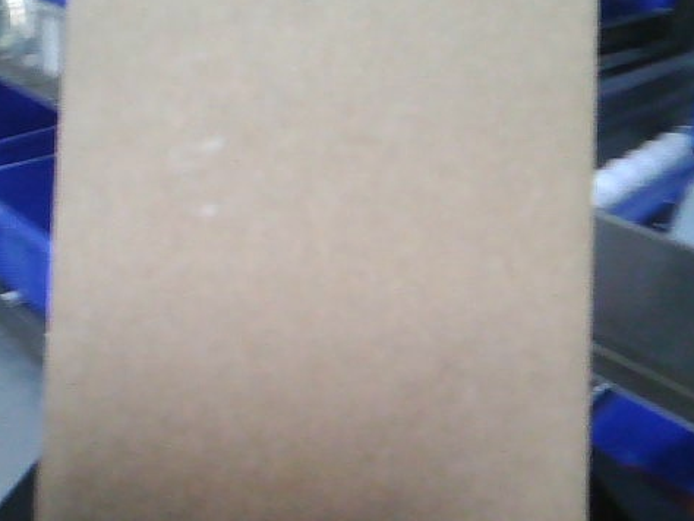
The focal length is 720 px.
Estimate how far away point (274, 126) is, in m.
0.077
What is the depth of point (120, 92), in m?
0.079
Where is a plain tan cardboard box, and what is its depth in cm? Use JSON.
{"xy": [318, 392], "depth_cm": 7.7}
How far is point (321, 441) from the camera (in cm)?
7.6
